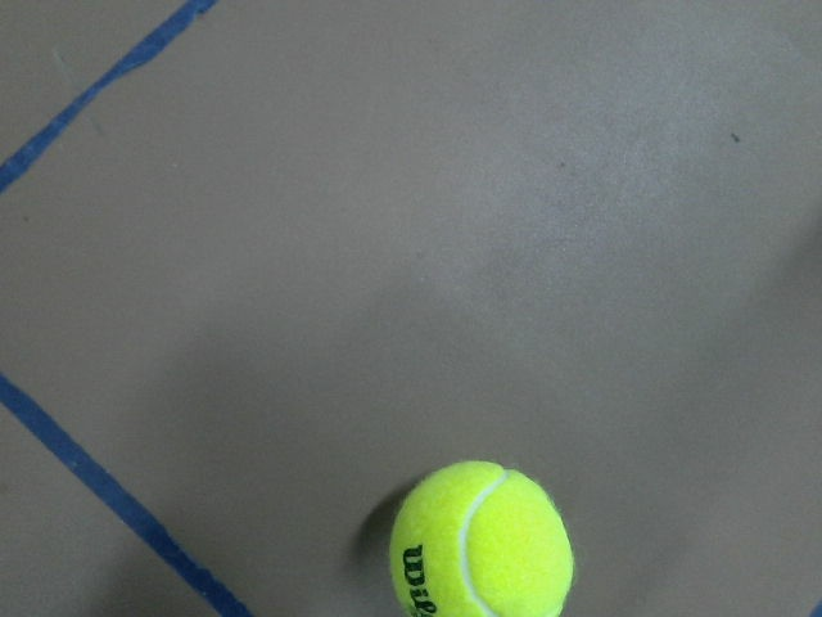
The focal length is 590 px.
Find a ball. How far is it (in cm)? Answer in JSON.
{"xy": [480, 545], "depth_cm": 20.1}
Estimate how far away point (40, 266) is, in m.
0.26
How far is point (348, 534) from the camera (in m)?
0.26
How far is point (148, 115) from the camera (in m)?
0.27
